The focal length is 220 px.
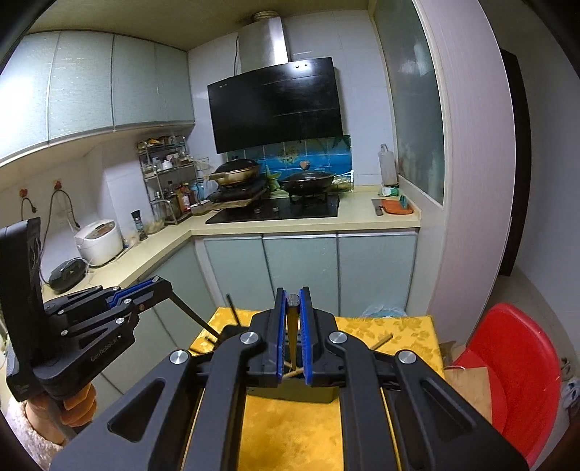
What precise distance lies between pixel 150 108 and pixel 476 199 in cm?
168.1

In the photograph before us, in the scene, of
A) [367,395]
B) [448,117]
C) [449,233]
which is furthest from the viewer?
[449,233]

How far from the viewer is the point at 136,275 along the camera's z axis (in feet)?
2.603

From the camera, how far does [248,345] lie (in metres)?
0.074

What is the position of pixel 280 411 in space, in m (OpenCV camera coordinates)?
(-0.017, 0.350, 0.357)

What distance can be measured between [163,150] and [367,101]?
1.385m

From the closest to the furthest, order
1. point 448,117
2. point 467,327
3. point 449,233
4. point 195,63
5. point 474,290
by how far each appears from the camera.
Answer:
point 448,117
point 449,233
point 474,290
point 467,327
point 195,63

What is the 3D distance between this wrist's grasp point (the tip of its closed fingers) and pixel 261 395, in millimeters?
398

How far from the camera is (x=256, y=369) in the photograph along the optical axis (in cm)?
6.7

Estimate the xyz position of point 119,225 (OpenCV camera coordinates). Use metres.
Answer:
(-1.009, -0.088, 1.046)

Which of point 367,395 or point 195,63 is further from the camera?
point 195,63

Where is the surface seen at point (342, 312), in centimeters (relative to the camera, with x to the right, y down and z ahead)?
(29.7, 40.1, 117.8)

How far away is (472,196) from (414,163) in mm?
461

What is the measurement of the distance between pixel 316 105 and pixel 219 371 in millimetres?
1358

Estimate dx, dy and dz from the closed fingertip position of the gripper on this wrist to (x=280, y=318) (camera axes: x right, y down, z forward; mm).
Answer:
(-5, -2, -34)

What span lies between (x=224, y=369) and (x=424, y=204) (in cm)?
96.9

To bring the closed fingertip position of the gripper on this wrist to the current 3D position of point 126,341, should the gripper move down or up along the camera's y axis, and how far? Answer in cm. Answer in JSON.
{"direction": "down", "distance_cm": 2.9}

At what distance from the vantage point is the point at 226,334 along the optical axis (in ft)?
1.237

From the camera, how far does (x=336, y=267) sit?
106.5 centimetres

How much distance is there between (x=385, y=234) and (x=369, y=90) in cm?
93.8

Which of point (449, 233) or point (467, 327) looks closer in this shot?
point (449, 233)

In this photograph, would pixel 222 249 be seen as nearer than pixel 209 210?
Yes

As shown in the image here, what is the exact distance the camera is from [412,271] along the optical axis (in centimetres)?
97.7

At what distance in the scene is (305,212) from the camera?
3.718 feet

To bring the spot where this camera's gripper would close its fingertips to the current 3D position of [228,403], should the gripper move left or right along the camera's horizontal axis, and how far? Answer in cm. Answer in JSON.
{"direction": "left", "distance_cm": 1.8}

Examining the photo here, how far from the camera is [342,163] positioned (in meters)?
1.363

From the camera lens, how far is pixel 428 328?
47.7 cm
